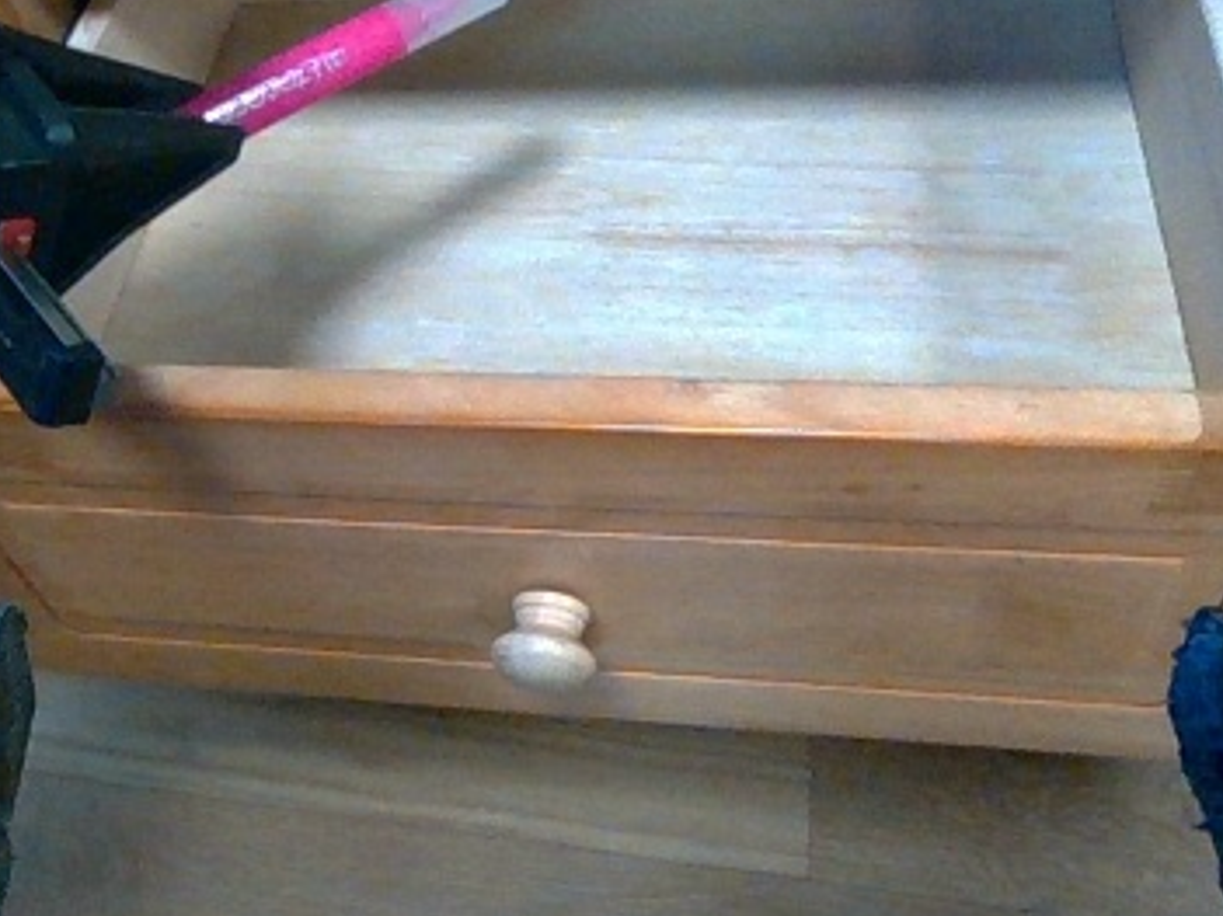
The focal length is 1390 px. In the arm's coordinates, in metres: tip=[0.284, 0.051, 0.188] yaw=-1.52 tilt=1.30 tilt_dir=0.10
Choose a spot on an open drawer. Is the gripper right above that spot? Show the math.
Open drawer: at (736, 217)
Where the gripper would land: below the picture
Error right in the picture ≈ 0.041 m
Error up in the picture ≈ 0.281 m
Picture right, in the arm's axes = (cos(yaw), sin(yaw)) = (cos(-1.52), sin(-1.52)) = (0.051, -0.999)
Picture up, in the arm's axes = (-sin(yaw), cos(yaw)) = (0.999, 0.051)
Move = error right * picture right + error up * picture up = 0.041 * (0.051, -0.999) + 0.281 * (0.999, 0.051) = (0.283, -0.027) m
Goal = tip + move = (0.284, 0.051) + (0.283, -0.027) = (0.567, 0.024) m
Length of the move = sqrt(0.283^2 + (-0.027)^2) = 0.284 m
Lined up (within 0.02 m)? 0.284 >= 0.02, so no
